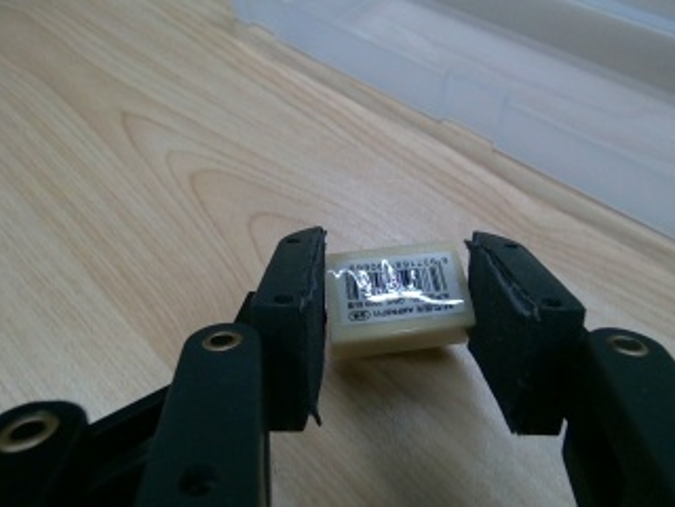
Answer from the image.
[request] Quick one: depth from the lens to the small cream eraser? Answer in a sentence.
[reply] The depth is 9.2 centimeters.
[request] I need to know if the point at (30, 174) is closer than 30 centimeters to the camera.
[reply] yes
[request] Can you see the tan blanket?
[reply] no
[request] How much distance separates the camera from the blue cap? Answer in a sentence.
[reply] This photo doesn't show any blue cap.
